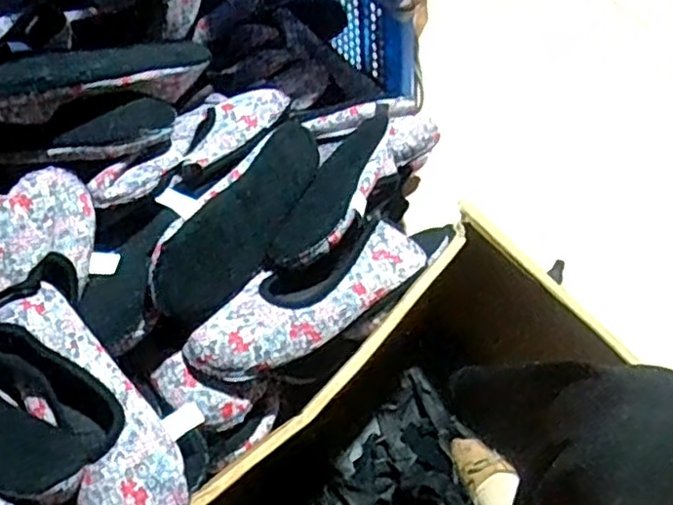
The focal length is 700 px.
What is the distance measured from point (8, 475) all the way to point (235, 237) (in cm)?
27.9

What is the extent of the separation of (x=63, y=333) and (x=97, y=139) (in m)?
0.222

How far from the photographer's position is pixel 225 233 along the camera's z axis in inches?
26.40

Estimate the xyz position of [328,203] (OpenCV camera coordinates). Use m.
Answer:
(-0.009, -0.052, 0.738)

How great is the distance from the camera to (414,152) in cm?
90.1

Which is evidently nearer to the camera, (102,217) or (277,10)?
(102,217)

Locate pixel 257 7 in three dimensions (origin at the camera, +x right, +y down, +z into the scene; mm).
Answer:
(-117, -366, 1053)

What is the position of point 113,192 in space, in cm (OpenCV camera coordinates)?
(-22.5, -6.1, 71.2)

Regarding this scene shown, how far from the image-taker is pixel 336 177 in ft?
2.545

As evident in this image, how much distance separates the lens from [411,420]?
821mm

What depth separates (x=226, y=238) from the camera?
0.672m

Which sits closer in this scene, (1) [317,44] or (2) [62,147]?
(2) [62,147]

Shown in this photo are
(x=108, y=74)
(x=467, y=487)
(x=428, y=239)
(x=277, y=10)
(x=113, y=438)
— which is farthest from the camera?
(x=277, y=10)

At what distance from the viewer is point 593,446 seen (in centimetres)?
39.3

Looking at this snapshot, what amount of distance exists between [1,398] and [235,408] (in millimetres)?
204

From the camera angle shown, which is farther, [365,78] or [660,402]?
[365,78]

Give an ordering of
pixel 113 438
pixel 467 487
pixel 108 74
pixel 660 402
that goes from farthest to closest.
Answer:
pixel 467 487
pixel 108 74
pixel 113 438
pixel 660 402

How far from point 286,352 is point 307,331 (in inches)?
1.12

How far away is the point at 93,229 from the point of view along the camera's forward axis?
0.694 m

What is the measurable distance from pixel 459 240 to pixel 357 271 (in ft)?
0.344

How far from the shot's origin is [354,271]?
69.9cm

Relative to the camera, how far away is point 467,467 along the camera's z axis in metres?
0.793

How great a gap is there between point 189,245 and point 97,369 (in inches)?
5.32
